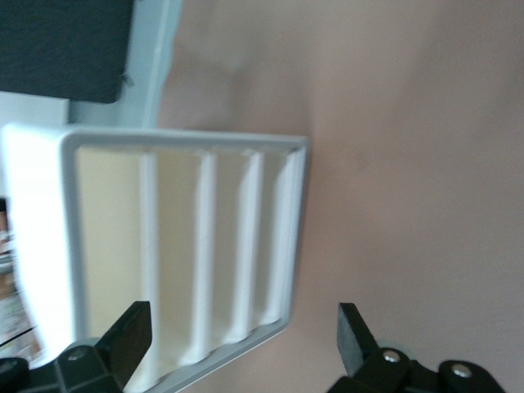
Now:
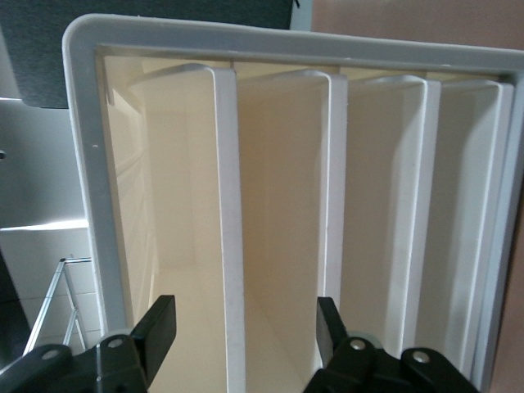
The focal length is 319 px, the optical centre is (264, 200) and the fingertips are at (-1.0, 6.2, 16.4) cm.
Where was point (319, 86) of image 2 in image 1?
[199, 155]
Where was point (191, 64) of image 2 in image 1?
[126, 148]
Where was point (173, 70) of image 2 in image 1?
[112, 150]
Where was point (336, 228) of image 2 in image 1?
[209, 237]
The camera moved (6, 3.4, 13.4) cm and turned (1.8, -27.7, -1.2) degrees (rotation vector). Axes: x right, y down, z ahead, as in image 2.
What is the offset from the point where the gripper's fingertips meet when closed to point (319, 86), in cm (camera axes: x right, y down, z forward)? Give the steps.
Match in image 1: (199, 155)
Lens distortion: small
Corrected for the turn = (199, 155) rotated by (-1.8, 27.7, 1.2) degrees = (357, 165)
Disparity in y = 165 − 86 = 79 px
Pixels from centre = 165 − 200 = -35 px
Depth = (focal length × move down − pixels from centre × move ahead) / disparity = (319 × 3.4 − (-35) × 13.4) / 79 = (1084.6 − (-469)) / 79 = 1553.6 / 79 = 19.7 cm
Right of the camera = (x − centre x) × depth / focal length = (319 − 264) × 19.7 / 319 = 3.4 cm
Down from the camera = (y − centre y) × depth / focal length = (86 − 200) × 19.7 / 319 = -7.0 cm
Offset = (right, down, depth) − fingertips = (3.4, -7.0, 19.7) − (-1.0, 6.2, 16.4) = (4.4, -13.2, 3.3) cm
Would closing now pinch that exact spot? no
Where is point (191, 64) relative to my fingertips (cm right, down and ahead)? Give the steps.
Match in image 1: (126, 148)
Lens distortion: small
Corrected for the turn = (126, 148) rotated by (-1.8, 27.7, 1.2) degrees = (289, 161)
Disparity in x = 289 − 191 = 98 px
Pixels from centre = 289 − 264 = 25 px
Depth = (focal length × move right − pixels from centre × move ahead) / disparity = (319 × 6 − 25 × 13.4) / 98 = (1914 − 335) / 98 = 1579 / 98 = 16.1 cm
Right of the camera = (x − centre x) × depth / focal length = (191 − 264) × 16.1 / 319 = -3.7 cm
Down from the camera = (y − centre y) × depth / focal length = (64 − 200) × 16.1 / 319 = -6.9 cm
Offset = (right, down, depth) − fingertips = (-3.7, -6.9, 16.1) − (-1.0, 6.2, 16.4) = (-2.7, -13.1, -0.3) cm
Would closing now pinch that exact spot? no
